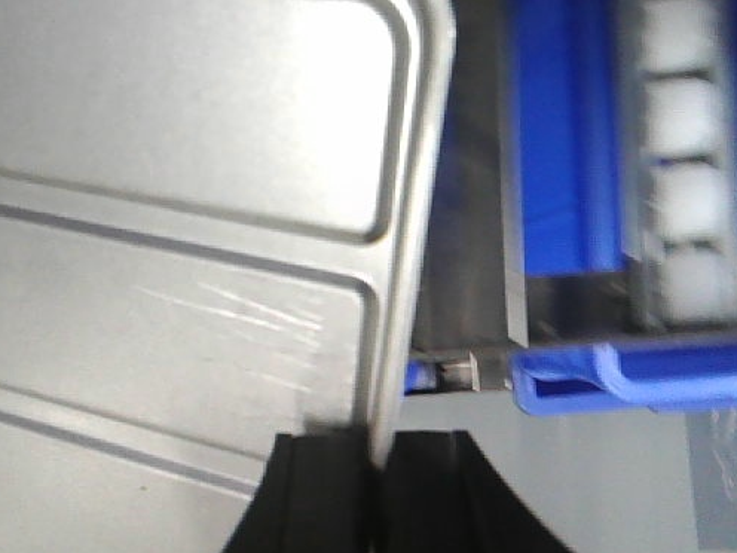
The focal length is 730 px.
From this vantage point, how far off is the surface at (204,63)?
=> 138 millimetres
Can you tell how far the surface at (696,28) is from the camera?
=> 304 millimetres
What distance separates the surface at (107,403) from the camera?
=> 146 millimetres
